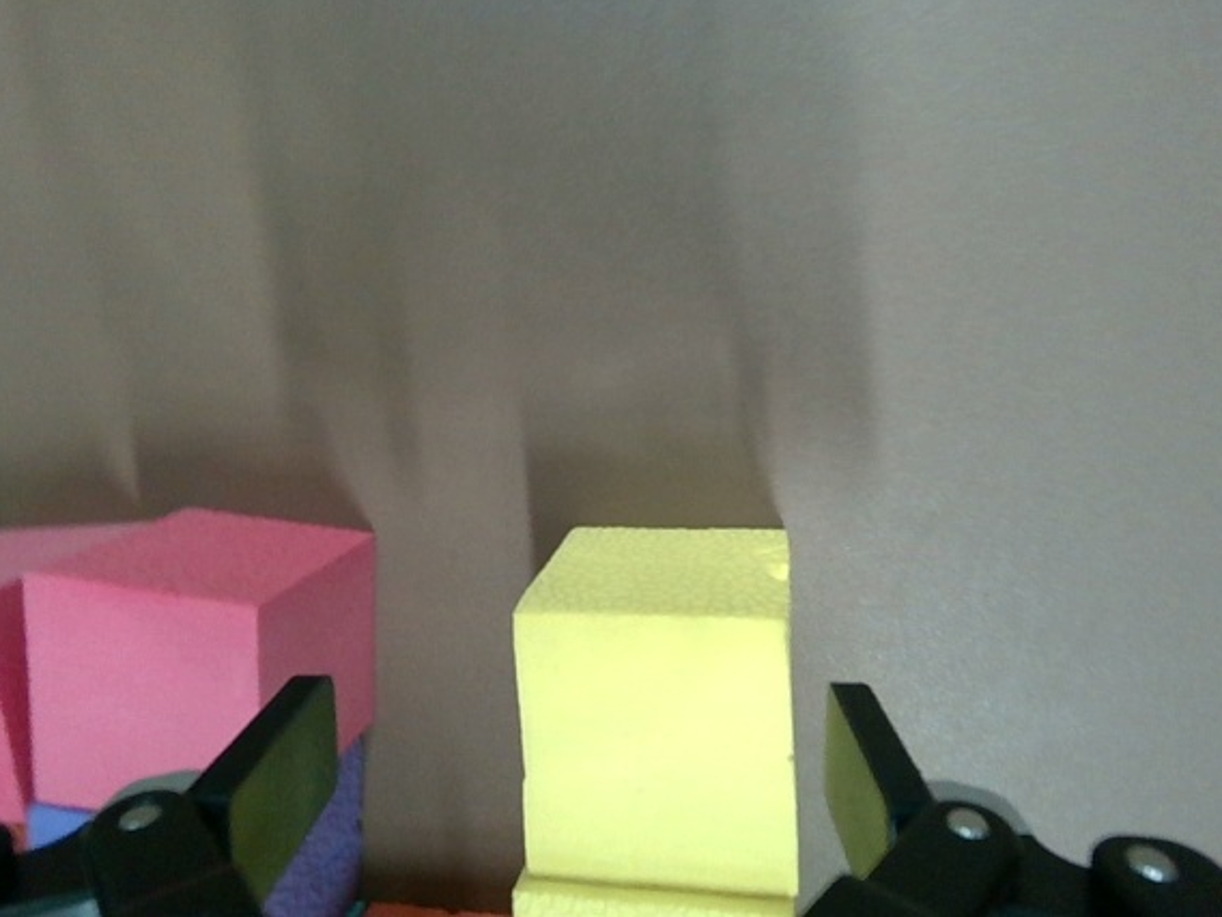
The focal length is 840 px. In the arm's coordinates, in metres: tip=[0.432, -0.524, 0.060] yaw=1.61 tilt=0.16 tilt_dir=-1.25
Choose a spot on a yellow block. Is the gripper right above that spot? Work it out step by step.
Yellow block: at (650, 631)
Where the gripper would land: (589, 708)
Error right in the picture ≈ 0.013 m
Error up in the picture ≈ 0.017 m
Picture right, in the arm's axes = (cos(yaw), sin(yaw)) = (cos(1.61), sin(1.61)) = (-0.039, 0.999)
Picture up, in the arm's axes = (-sin(yaw), cos(yaw)) = (-0.999, -0.039)
Move = error right × picture right + error up × picture up = 0.013 × (-0.039, 0.999) + 0.017 × (-0.999, -0.039) = (-0.017, 0.012) m
New position = tip + move = (0.432, -0.524) + (-0.017, 0.012) = (0.415, -0.512) m
Distance to move = √((-0.017)² + 0.012²) = 0.021 m
Lined up (within 0.02 m)? 0.021 ≥ 0.02, so no
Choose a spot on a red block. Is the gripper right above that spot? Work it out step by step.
Red block: at (166, 631)
Where the gripper would land: (589, 708)
Error right in the picture ≈ -0.101 m
Error up in the picture ≈ 0.009 m
Picture right, in the arm's axes = (cos(yaw), sin(yaw)) = (cos(1.61), sin(1.61)) = (-0.039, 0.999)
Picture up, in the arm's axes = (-sin(yaw), cos(yaw)) = (-0.999, -0.039)
Move = error right × picture right + error up × picture up = -0.101 × (-0.039, 0.999) + 0.009 × (-0.999, -0.039) = (-0.005, -0.101) m
New position = tip + move = (0.432, -0.524) + (-0.005, -0.101) = (0.427, -0.625) m
Distance to move = √((-0.005)² + (-0.101)²) = 0.101 m
Lined up (within 0.02 m)? 0.101 ≥ 0.02, so no
